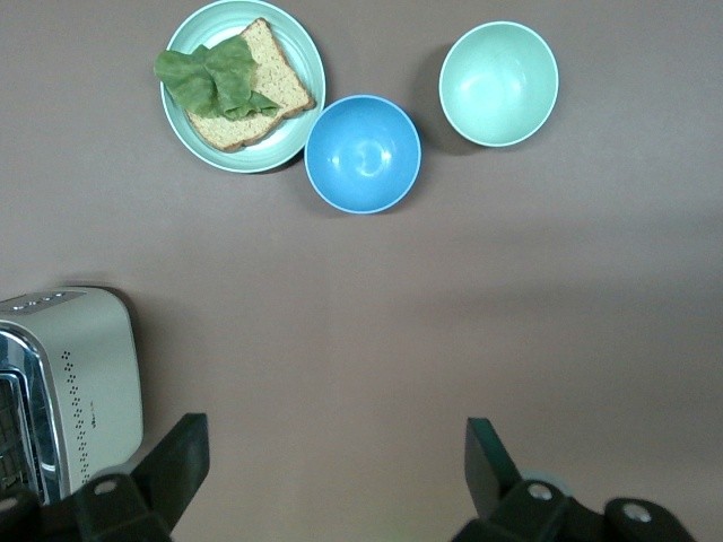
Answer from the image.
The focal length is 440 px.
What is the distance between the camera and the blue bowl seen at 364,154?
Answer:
55.7 cm
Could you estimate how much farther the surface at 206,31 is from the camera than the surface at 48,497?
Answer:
7.4 cm
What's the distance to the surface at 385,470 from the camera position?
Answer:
63.6 cm
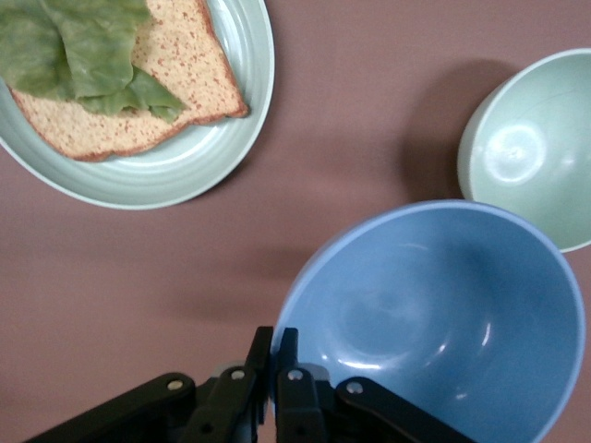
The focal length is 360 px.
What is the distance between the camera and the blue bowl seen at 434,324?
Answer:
19.3 cm
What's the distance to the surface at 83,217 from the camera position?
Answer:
27.9 cm
